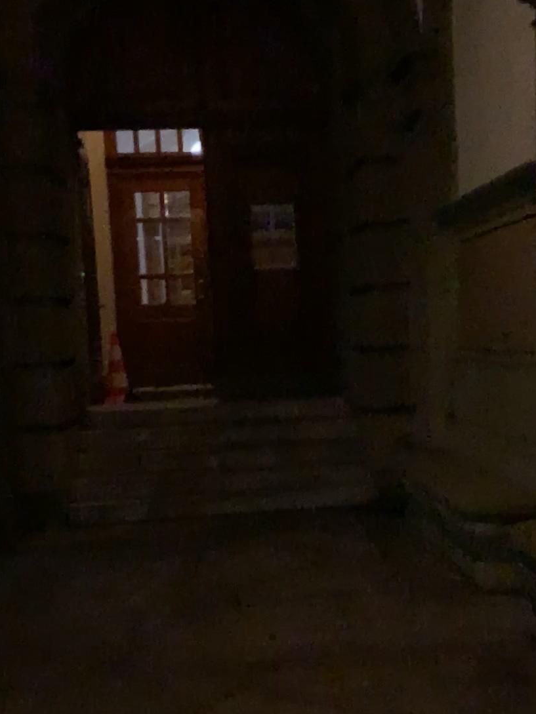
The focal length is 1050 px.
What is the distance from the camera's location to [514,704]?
380 cm

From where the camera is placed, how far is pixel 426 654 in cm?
440

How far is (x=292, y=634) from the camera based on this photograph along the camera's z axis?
15.7 feet

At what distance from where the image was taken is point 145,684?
4.29 m
